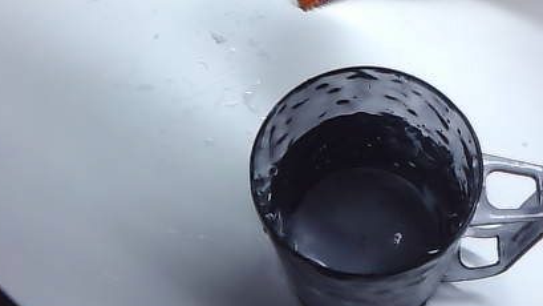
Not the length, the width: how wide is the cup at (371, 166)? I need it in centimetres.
Looks like 7.4 centimetres.

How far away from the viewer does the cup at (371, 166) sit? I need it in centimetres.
Somewhere near 27.8 centimetres.

